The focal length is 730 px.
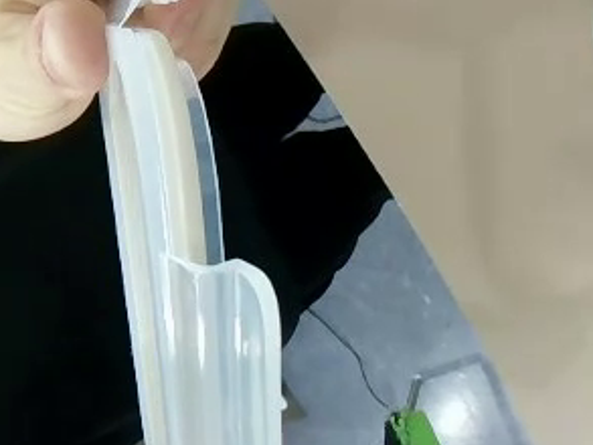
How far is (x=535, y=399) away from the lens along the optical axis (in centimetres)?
55.2

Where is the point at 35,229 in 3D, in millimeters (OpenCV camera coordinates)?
(-190, 5, 512)

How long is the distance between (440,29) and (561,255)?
0.568 ft

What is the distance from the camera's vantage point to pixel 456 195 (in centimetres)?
52.1

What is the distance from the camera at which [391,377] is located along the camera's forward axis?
1.93m

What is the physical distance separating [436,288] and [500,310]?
117.6cm

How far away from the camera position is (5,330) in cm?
48.5

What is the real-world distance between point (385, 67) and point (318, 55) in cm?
5.7

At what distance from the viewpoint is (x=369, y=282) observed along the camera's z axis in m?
1.83

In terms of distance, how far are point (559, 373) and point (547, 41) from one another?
24.6 cm

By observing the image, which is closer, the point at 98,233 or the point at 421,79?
the point at 421,79

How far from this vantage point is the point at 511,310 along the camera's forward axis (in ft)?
1.75

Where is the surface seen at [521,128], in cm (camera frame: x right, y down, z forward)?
(14.9, -6.1, 46.8)

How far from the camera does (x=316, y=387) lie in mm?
2153

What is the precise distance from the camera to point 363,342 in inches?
76.11
